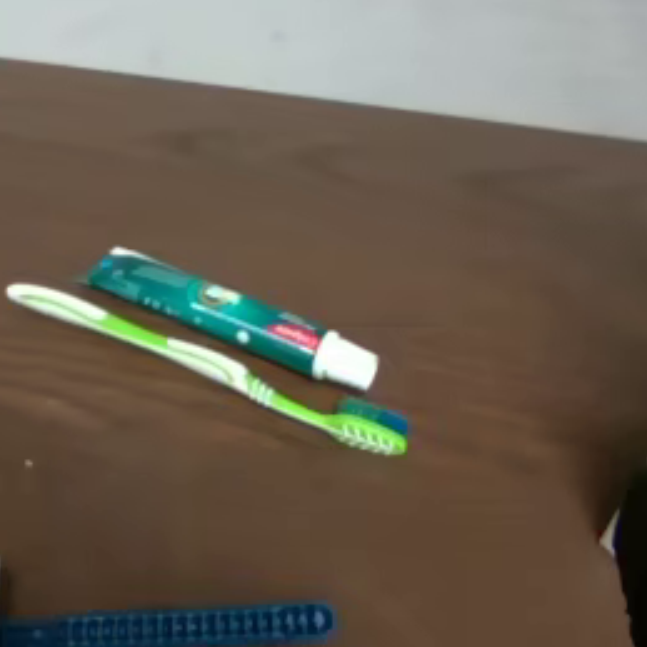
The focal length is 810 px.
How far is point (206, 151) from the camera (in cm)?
52.5
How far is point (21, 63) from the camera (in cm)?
60.8
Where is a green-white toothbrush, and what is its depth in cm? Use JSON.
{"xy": [365, 428], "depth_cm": 32.4}
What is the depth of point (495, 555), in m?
0.29
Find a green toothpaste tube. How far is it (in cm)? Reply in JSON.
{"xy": [248, 323], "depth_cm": 35.6}
